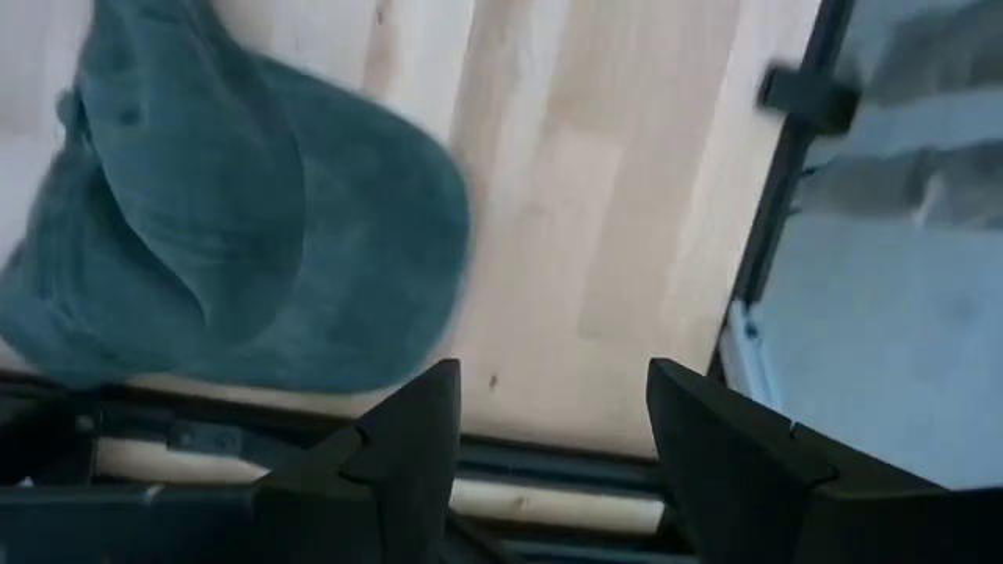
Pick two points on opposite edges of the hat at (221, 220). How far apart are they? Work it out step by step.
Actual span ≈ 19.3 cm
Endpoints: (52, 163), (453, 300)
Apparent span = √((453 - 52)² + (300 - 163)²) = 424 px
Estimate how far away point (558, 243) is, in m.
0.287
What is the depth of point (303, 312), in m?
0.238
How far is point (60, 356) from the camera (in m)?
0.228
